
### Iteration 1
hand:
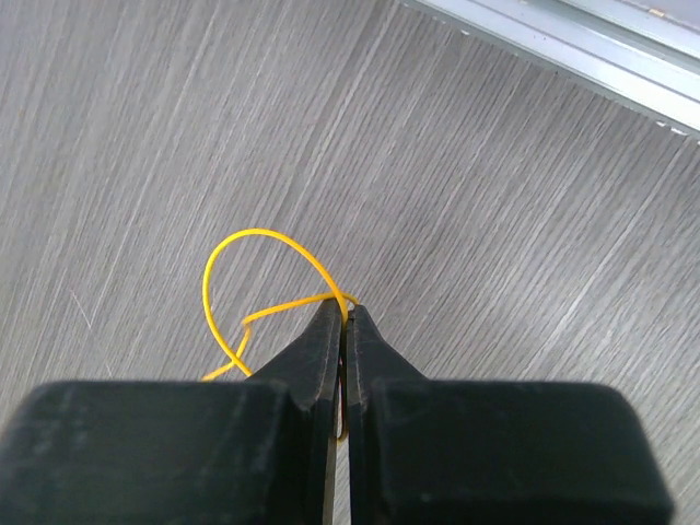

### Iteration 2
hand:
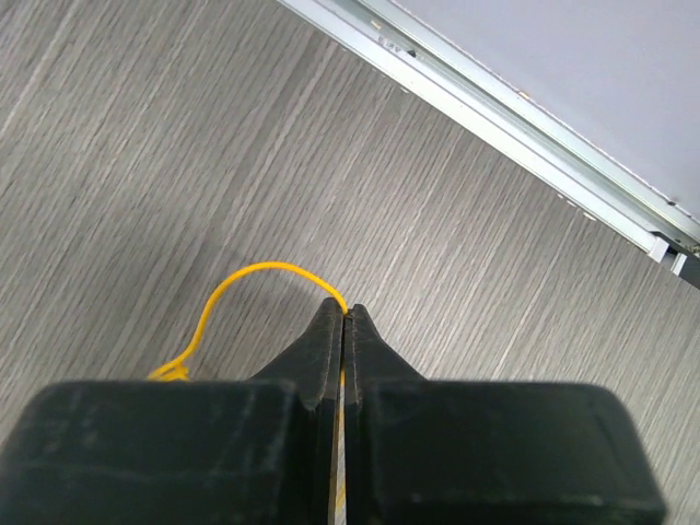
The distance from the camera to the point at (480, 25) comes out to 188 mm.
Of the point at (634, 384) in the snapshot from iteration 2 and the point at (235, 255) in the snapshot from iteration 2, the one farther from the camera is the point at (634, 384) in the snapshot from iteration 2.
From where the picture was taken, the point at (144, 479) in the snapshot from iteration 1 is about 30 mm away.
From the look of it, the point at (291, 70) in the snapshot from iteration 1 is 217 mm from the camera.
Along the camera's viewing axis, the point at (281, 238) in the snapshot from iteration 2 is 180 mm out.
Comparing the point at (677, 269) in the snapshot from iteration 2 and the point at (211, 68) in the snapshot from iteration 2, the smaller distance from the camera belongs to the point at (211, 68) in the snapshot from iteration 2.
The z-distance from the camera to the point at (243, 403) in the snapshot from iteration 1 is 40 mm.
